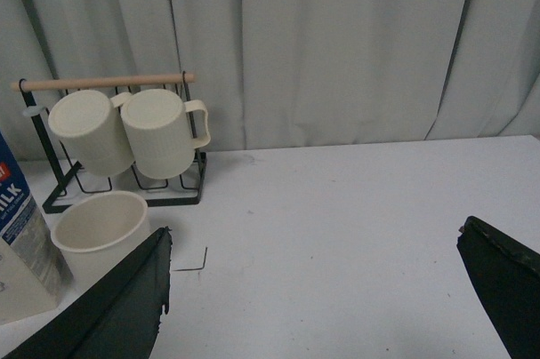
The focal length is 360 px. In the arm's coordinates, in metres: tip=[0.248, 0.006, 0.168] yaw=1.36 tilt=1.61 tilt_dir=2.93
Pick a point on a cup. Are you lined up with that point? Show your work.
Cup: at (99, 225)
Going straight down, the gripper lands: below the image
Error right in the image ~ -0.218 m
Error up in the image ~ 0.246 m
Image right, in the arm's axes = (cos(yaw), sin(yaw)) = (cos(1.36), sin(1.36)) = (0.209, 0.978)
Image up, in the arm's axes = (-sin(yaw), cos(yaw)) = (-0.978, 0.209)
Move = error right * image right + error up * image up = -0.218 * (0.209, 0.978) + 0.246 * (-0.978, 0.209) = (-0.286, -0.162) m
Goal = tip + move = (0.248, 0.006) + (-0.286, -0.162) = (-0.038, -0.156) m
Distance to move = sqrt((-0.286)**2 + (-0.162)**2) = 0.329 m
Lined up (within 0.02 m)? 0.329 >= 0.02, so no
